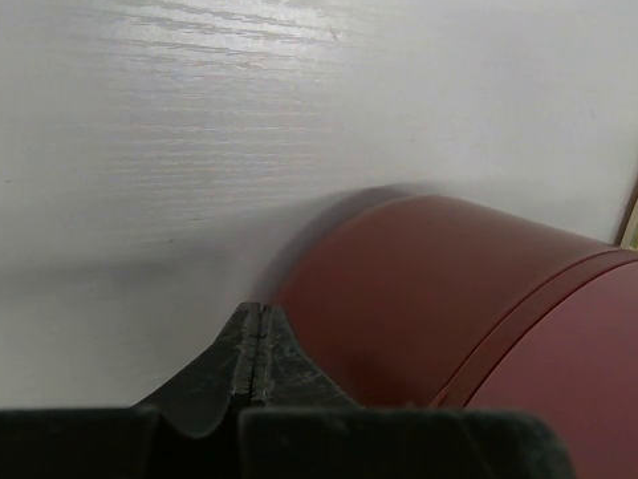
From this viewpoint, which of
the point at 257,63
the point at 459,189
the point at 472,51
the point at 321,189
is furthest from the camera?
the point at 459,189

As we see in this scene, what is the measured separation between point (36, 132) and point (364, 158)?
117 millimetres

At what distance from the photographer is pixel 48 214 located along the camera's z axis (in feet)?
0.484

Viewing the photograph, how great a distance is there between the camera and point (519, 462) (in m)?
0.033

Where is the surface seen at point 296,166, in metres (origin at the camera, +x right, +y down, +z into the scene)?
(-0.008, -0.026, 0.191)

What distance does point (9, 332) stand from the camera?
15.1 cm

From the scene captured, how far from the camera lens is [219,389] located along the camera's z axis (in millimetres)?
84

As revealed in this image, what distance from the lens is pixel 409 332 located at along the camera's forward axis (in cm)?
14.6

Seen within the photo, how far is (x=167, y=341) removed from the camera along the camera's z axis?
0.600 feet

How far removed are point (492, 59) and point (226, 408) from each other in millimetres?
204

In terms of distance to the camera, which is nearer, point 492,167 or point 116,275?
point 116,275

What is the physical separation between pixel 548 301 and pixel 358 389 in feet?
0.187

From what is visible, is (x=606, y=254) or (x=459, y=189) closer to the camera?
(x=606, y=254)

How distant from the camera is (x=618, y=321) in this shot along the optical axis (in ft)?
0.418

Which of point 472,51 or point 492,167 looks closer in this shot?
point 472,51

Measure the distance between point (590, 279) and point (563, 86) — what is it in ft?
0.517

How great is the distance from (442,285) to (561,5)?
0.166m

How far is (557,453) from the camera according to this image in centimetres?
3.4

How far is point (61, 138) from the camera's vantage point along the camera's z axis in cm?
14.4

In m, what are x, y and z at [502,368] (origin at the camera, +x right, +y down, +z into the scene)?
(0.043, 0.031, 0.125)

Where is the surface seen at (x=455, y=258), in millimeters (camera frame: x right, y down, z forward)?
(41, 6, 158)

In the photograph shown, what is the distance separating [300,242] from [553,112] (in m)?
0.150

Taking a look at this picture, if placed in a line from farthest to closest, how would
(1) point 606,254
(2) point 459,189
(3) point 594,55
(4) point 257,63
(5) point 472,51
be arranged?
(3) point 594,55
(2) point 459,189
(5) point 472,51
(4) point 257,63
(1) point 606,254
